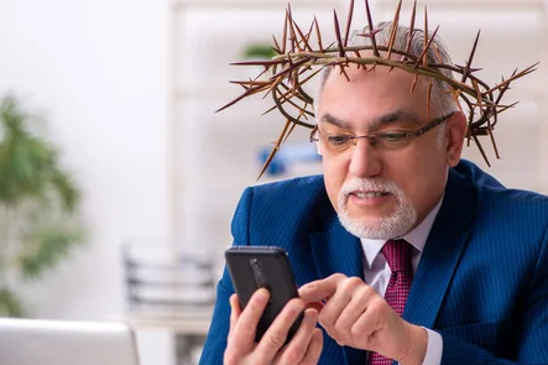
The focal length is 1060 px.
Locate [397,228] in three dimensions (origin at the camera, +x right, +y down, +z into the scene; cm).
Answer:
(18, 7, 153)

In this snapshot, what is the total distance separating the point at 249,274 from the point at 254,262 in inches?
0.9

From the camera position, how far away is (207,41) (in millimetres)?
5082

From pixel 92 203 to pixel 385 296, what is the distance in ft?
12.2

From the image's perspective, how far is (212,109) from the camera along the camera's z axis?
5129 mm

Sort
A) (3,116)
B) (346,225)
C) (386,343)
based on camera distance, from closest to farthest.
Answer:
1. (386,343)
2. (346,225)
3. (3,116)

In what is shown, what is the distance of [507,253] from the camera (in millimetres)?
1513

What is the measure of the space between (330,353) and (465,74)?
45cm

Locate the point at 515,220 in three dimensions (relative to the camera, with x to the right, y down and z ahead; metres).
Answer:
(0.36, 0.06, 1.55)

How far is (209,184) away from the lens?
485cm

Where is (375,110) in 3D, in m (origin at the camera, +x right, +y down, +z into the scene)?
(0.14, -0.10, 1.50)

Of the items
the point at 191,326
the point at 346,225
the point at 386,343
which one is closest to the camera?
the point at 386,343

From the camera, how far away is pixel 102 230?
5.16m

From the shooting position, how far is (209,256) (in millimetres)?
4661

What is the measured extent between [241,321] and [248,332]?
0.02 metres

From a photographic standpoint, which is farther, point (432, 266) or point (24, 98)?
point (24, 98)

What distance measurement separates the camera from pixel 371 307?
1281 mm

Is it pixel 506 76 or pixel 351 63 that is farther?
pixel 506 76

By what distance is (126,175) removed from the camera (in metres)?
5.15

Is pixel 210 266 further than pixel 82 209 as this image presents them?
No

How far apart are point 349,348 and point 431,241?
0.65 ft

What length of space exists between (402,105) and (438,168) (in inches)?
5.3

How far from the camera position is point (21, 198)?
4.78m
